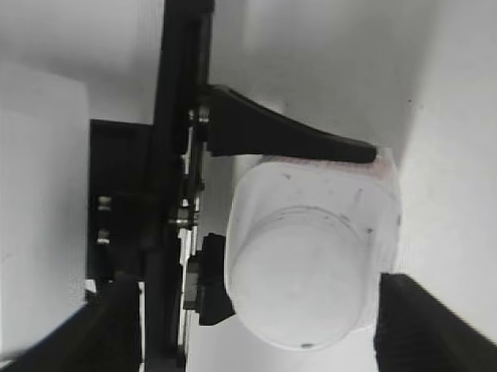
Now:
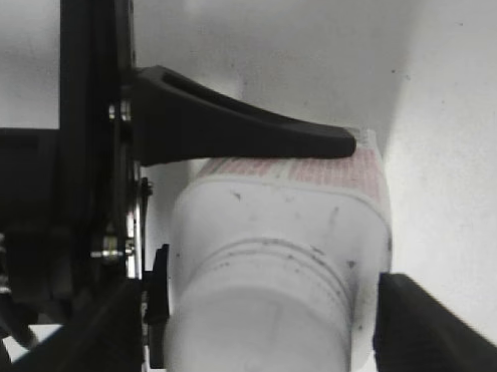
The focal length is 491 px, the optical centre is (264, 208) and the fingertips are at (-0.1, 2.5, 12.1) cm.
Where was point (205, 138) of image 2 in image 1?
[262, 139]
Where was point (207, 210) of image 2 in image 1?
[264, 185]
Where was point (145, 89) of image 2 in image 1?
[220, 99]
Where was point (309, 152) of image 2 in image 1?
[339, 158]
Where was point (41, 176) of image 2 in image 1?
[137, 158]
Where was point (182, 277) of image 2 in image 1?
[240, 235]
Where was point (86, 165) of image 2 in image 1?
[169, 154]
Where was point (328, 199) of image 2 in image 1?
[355, 182]
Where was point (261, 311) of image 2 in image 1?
[306, 248]
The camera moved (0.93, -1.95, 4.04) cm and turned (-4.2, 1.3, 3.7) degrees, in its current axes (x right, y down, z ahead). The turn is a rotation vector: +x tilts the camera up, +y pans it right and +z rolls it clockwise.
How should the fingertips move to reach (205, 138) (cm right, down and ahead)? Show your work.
In image 1: (262, 139)
Lens distortion: small
Corrected for the turn = (262, 139) rotated by (4.2, -1.3, -3.7) degrees = (245, 102)
Shift in x = 245 − 205 = 40 px
Pixels from centre = 245 − 264 = -19 px
Depth = (focal length × move right − pixels from centre × move ahead) / shift = (491 × 0.93 − (-19) × 4.04) / 40 = (456.63 − (-76.76)) / 40 = 533.39 / 40 = 13.3 cm
Right of the camera = (x − centre x) × depth / focal length = (205 − 264) × 13.3 / 491 = -1.6 cm
Down from the camera = (y − centre y) × depth / focal length = (138 − 208) × 13.3 / 491 = -1.9 cm
From the fingertips = (right, down, depth) − fingertips = (-1.6, -1.9, 13.3) − (-0.1, 2.5, 12.1) = (-1.5, -4.4, 1.2) cm
If I closed now, would that point be between the fingertips? no
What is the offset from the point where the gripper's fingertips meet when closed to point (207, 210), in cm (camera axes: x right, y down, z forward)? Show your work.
In image 1: (264, 185)
Lens distortion: small
Corrected for the turn = (264, 185) rotated by (4.2, -1.3, -3.7) degrees = (250, 149)
Shift in y = 149 − 210 = -61 px
Pixels from centre = 149 − 208 = -59 px
Depth = (focal length × move down − pixels from centre × move ahead) / shift = (491 × (-1.95) − (-59) × 4.04) / (-61) = (-957.45 − (-238.36)) / (-61) = -719.09 / (-61) = 11.8 cm
Right of the camera = (x − centre x) × depth / focal length = (207 − 264) × 11.8 / 491 = -1.4 cm
Down from the camera = (y − centre y) × depth / focal length = (210 − 208) × 11.8 / 491 = 0.0 cm
From the fingertips = (right, down, depth) − fingertips = (-1.4, 0.0, 11.8) − (-0.1, 2.5, 12.1) = (-1.3, -2.5, -0.3) cm
If I closed now, would that point be between the fingertips? no
